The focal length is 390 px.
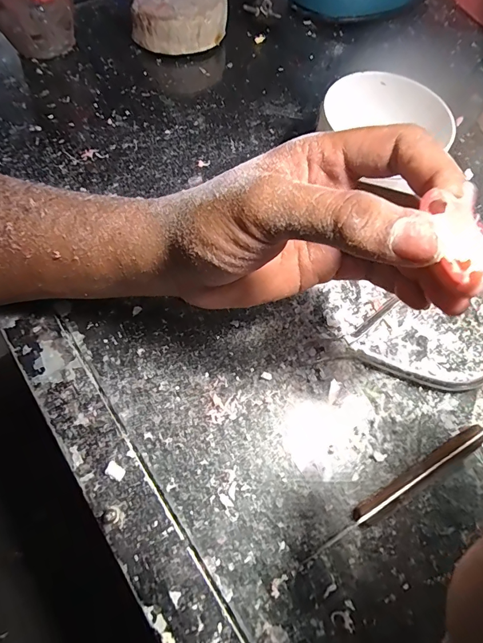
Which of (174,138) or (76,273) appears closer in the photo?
(76,273)

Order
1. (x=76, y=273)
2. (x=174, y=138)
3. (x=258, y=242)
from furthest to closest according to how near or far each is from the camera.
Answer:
1. (x=174, y=138)
2. (x=76, y=273)
3. (x=258, y=242)

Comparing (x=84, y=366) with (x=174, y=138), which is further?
(x=174, y=138)

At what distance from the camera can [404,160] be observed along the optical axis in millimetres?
146

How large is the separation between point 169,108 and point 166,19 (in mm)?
81

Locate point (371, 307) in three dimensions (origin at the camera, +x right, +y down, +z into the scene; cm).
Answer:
(9.0, -1.0, 26.7)

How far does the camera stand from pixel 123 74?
1.128ft

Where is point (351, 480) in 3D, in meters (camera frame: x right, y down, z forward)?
(0.062, 0.089, 0.227)

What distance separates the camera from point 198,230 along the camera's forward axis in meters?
0.157

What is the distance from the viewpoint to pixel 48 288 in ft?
0.689

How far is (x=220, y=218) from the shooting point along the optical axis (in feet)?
0.496

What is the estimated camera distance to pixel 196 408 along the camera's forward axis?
0.771 ft

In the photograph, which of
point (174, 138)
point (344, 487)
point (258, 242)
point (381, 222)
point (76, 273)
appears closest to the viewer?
point (381, 222)

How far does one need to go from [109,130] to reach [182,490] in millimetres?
287

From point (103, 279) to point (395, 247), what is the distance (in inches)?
5.63

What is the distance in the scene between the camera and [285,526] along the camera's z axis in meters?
0.217

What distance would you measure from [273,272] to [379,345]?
0.103m

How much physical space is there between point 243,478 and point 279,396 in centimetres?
5.0

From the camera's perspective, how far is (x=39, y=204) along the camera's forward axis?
19.0cm

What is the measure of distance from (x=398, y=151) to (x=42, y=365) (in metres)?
0.227

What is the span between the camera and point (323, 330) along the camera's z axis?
259 mm

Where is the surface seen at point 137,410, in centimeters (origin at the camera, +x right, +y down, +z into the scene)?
(-6.1, 5.1, 23.3)
